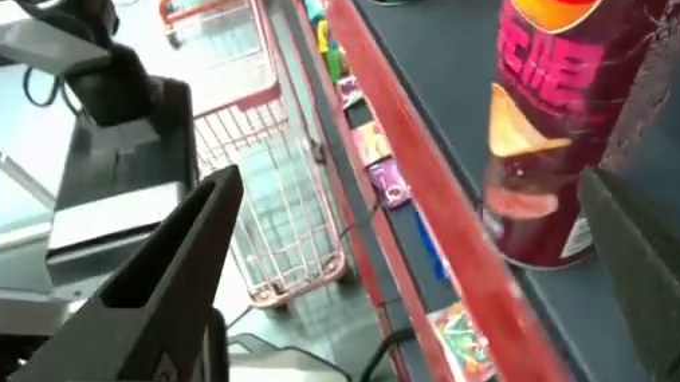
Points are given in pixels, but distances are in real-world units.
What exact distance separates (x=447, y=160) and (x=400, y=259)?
45.6 centimetres

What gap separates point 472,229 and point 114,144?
46.4 cm

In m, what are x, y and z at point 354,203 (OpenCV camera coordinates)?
(0.047, 0.038, 1.357)

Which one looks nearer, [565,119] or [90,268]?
[565,119]

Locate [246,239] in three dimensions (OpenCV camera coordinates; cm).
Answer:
(-28.9, 15.1, 139.2)

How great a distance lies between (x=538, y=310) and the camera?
21.4 centimetres

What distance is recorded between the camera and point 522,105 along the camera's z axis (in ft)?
0.498

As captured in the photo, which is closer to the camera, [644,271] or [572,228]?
[644,271]

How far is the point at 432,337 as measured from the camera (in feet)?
2.084

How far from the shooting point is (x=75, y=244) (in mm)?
454

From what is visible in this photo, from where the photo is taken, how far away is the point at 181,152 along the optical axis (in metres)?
0.545

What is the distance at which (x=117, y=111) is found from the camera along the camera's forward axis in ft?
1.792

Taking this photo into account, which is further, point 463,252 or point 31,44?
point 31,44

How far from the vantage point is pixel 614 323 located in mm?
202

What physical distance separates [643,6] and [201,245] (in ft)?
0.419

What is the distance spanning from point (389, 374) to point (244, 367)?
34.0cm

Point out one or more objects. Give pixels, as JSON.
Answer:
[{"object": "wire cart", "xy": [268, 156]}]

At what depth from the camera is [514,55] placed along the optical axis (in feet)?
0.463
